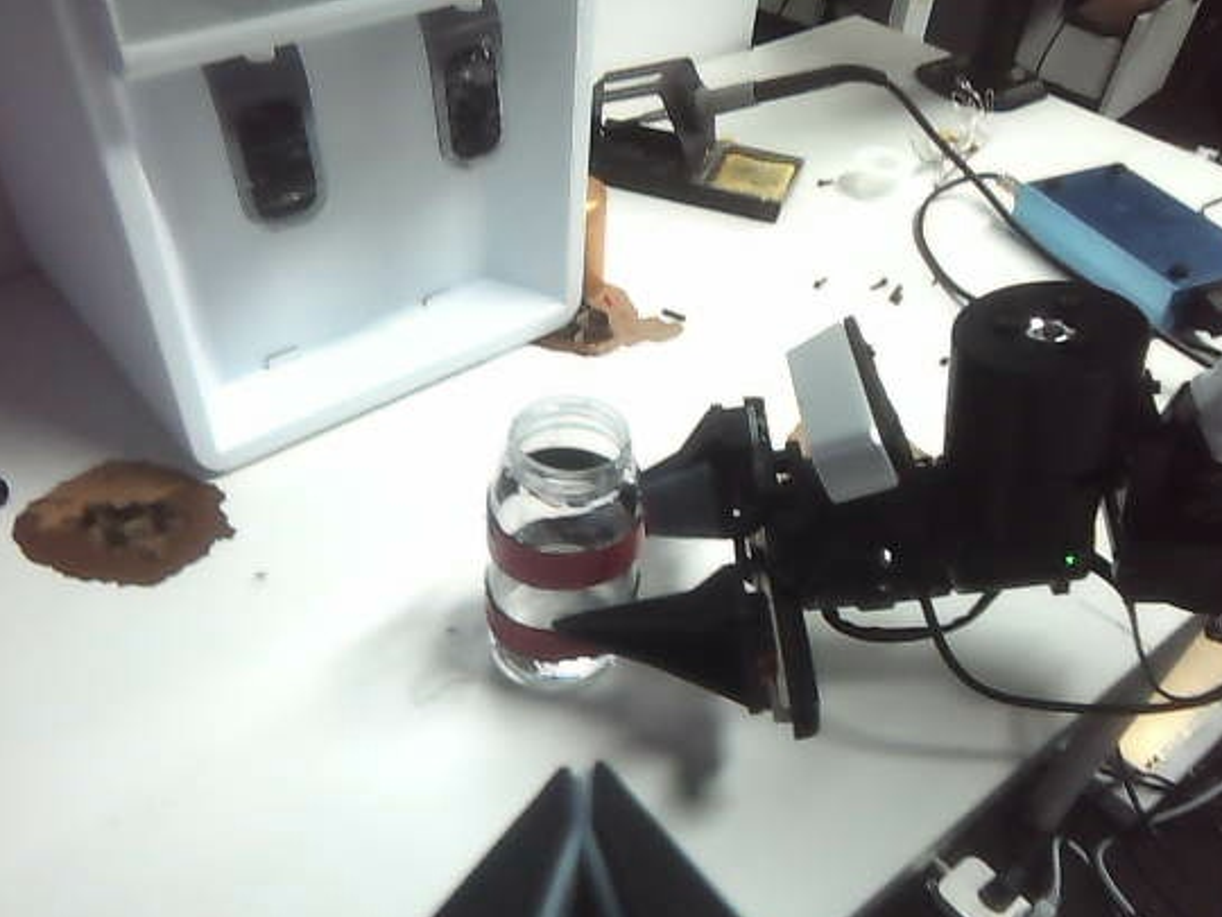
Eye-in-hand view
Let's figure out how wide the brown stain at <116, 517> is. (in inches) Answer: 4.2 inches
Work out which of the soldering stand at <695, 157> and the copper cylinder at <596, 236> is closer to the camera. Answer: the copper cylinder
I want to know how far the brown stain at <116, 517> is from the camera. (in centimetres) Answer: 52.4 centimetres
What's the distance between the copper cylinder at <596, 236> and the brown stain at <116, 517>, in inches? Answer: 13.0 inches
